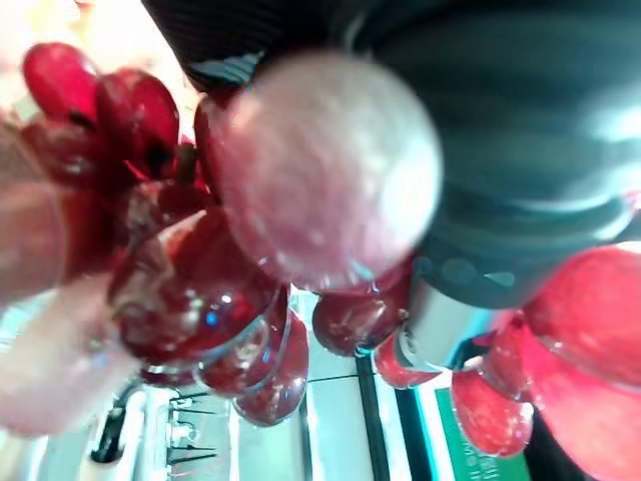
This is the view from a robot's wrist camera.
The camera sees the spot at column 269, row 201 at a depth of 55 mm.
The camera sees the spot at column 450, row 299 at a depth of 65 mm.
The camera sees the spot at column 545, row 411 at a depth of 69 mm.
